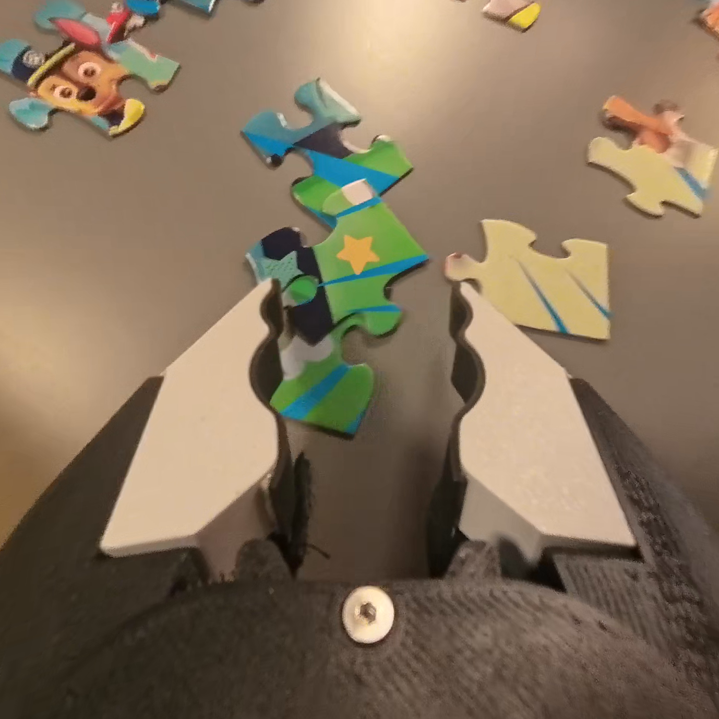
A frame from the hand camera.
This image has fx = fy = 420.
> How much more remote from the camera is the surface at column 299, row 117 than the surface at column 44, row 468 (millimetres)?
32 millimeters
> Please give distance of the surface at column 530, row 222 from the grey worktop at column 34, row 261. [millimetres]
194 millimeters
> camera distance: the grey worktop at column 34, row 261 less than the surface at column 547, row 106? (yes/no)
Yes
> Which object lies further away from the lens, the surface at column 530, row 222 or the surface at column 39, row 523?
The surface at column 530, row 222
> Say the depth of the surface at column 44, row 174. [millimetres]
156 millimeters
